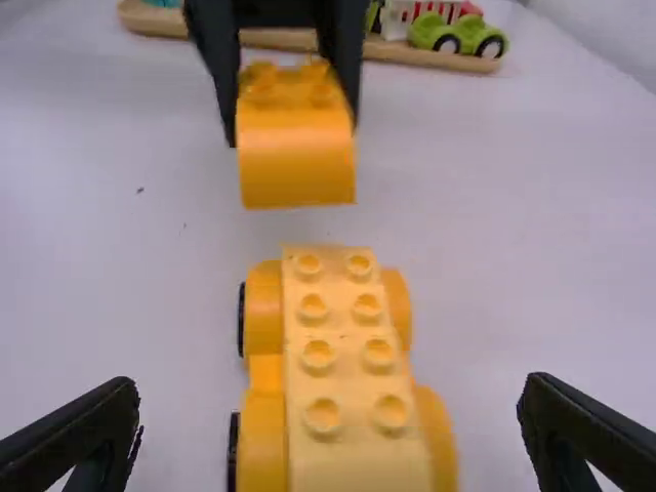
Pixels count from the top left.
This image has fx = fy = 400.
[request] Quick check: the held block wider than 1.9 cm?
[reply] Yes.
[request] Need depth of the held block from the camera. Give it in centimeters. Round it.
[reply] ~11 cm.
